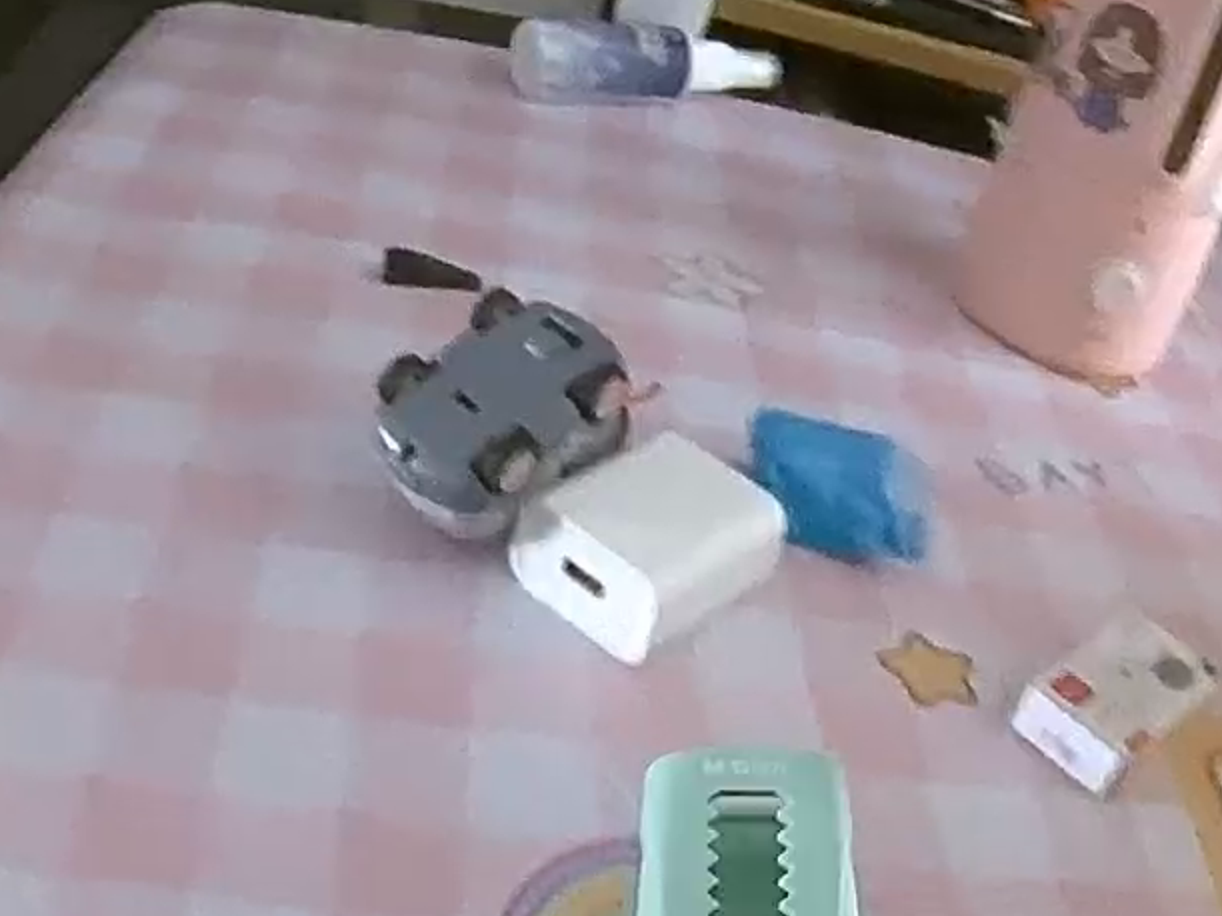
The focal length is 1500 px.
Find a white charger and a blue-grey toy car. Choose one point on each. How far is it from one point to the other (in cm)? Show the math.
White charger: pixel (661, 533), depth ≈ 34.2 cm
Blue-grey toy car: pixel (517, 407), depth ≈ 33.4 cm
Offset in the image plane ≈ 4.3 cm
Depth offset = 34.2 - 33.4 = 0.8 cm
Distance = sqrt(offset in the image plane^2 + depth offset^2) = sqrt(4.3^2 + 0.8^2) = 4.4 cm
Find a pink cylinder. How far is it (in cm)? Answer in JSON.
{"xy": [1139, 117], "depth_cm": 45.4}
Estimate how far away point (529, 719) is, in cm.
32.0
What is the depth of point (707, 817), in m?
0.14
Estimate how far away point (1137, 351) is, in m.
0.51
